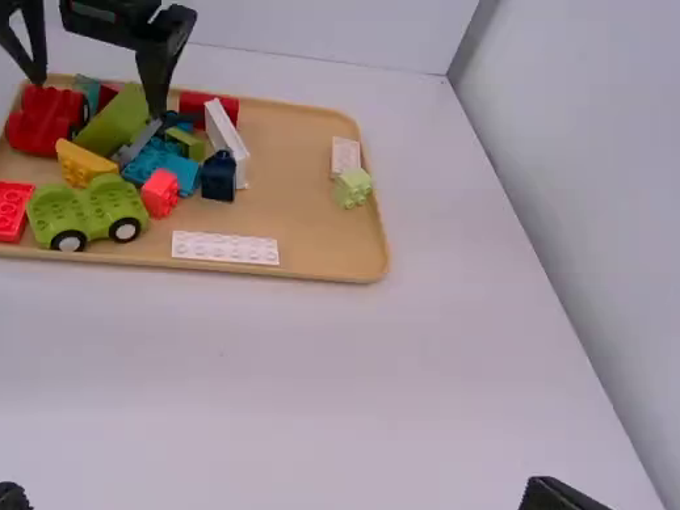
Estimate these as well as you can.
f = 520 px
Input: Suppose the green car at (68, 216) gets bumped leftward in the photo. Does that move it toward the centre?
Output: No.
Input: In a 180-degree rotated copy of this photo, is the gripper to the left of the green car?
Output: Yes.
